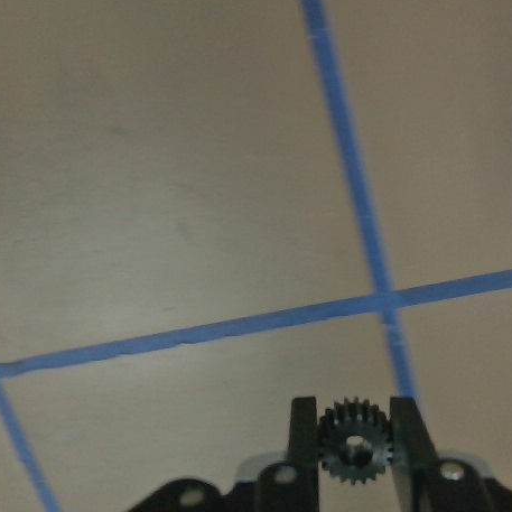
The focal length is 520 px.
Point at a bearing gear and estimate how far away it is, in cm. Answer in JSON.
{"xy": [353, 436], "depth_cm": 13.8}
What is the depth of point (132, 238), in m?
0.277
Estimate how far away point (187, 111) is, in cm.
25.5
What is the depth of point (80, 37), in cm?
24.8
